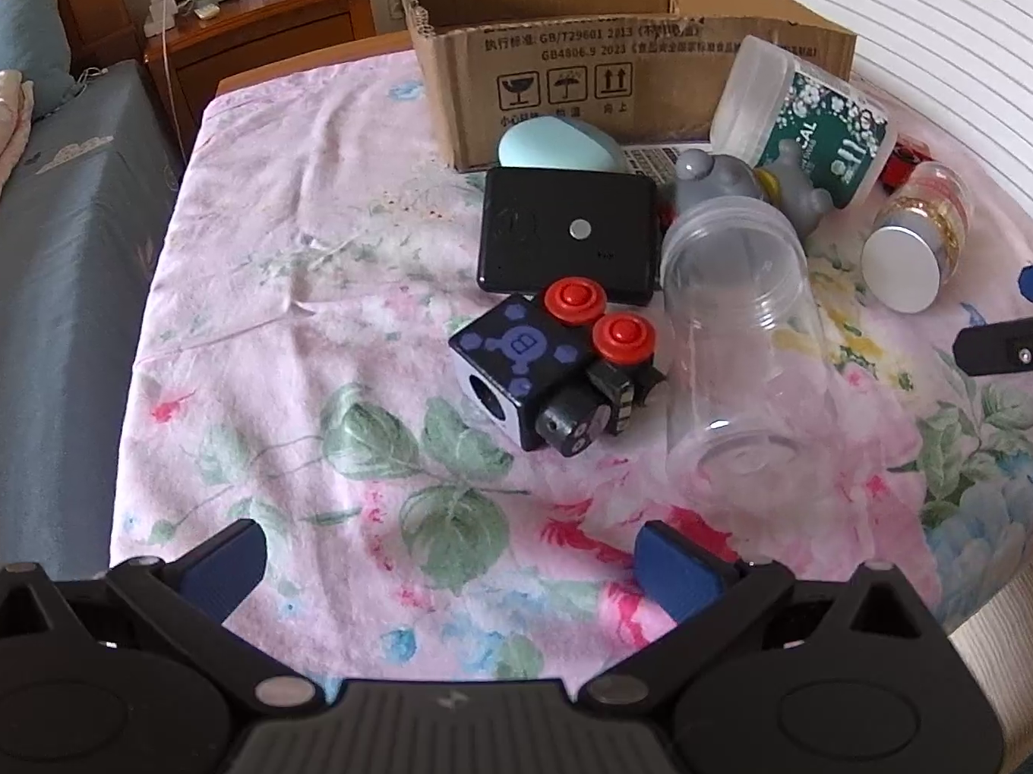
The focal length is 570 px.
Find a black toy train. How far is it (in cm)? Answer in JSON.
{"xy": [561, 372], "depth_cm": 15.8}
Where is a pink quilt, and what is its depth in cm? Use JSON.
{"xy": [295, 397], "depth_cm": 20.0}
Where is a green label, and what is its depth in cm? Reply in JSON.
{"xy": [839, 130], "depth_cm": 19.7}
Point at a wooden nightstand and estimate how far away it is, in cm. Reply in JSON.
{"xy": [325, 13], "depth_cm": 94.7}
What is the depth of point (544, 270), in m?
0.207
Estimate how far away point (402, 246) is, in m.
0.246
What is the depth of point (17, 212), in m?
0.550
